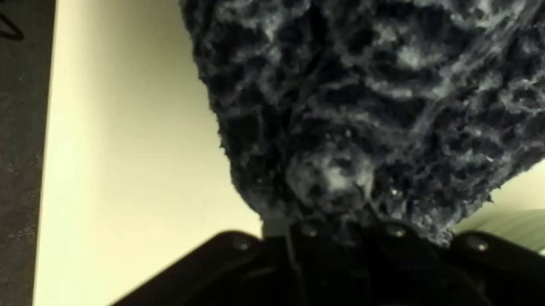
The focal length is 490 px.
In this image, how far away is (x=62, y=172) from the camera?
0.297 meters

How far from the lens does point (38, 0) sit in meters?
0.961

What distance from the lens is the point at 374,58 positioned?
0.128 meters

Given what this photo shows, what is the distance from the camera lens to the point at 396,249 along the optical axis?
12.1 centimetres

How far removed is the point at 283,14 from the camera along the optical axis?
0.444 ft

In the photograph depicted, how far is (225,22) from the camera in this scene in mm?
137

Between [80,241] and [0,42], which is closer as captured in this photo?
[80,241]

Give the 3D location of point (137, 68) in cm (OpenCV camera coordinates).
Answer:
(-8.1, -5.0, 28.5)

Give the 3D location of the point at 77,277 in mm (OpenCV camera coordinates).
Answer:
(-132, 85, 321)

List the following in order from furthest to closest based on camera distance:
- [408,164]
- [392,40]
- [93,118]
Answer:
[93,118]
[408,164]
[392,40]

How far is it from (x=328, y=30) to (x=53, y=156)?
0.221 meters

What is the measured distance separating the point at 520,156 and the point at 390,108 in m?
0.060

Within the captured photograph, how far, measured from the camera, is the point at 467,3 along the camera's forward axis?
120 mm

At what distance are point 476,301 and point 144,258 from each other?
266mm

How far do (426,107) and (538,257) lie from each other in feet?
0.143

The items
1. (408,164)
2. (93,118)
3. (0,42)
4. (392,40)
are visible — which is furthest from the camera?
(0,42)

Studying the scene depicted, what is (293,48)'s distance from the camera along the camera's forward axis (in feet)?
0.459

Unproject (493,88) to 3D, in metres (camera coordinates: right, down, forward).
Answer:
(0.064, -0.019, 0.149)

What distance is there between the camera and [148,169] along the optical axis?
1.008ft

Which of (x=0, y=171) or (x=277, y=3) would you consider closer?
(x=277, y=3)

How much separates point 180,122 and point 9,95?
875 millimetres

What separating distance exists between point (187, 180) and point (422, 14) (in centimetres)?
22.0
